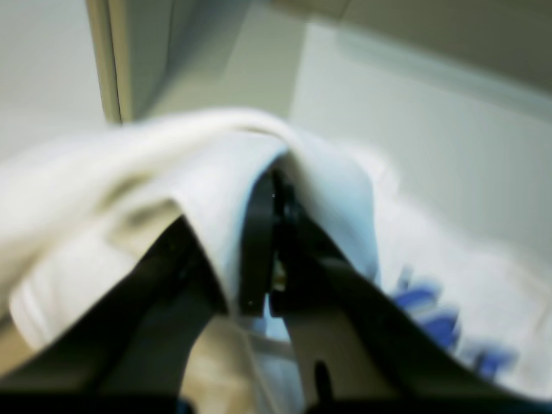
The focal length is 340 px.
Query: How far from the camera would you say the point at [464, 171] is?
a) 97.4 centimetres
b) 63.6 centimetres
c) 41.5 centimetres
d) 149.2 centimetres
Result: c
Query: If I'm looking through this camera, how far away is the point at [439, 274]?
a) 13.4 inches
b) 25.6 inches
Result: a
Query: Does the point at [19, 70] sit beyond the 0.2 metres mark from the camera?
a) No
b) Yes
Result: b
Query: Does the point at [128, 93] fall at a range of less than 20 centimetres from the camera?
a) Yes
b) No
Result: b
